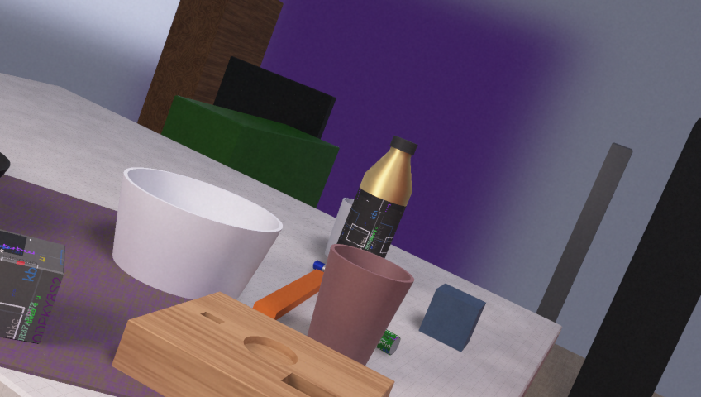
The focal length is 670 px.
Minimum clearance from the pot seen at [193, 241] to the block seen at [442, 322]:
190 millimeters
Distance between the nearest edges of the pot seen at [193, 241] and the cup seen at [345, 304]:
56 millimeters
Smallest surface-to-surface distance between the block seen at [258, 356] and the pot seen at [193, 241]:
43 millimeters
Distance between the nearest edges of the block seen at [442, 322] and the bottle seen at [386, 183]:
84 millimeters
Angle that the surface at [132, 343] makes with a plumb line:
0 degrees
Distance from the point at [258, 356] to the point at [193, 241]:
131 millimeters
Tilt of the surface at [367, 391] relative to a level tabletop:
0 degrees
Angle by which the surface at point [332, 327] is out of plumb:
7 degrees
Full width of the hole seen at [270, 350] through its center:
36 millimeters
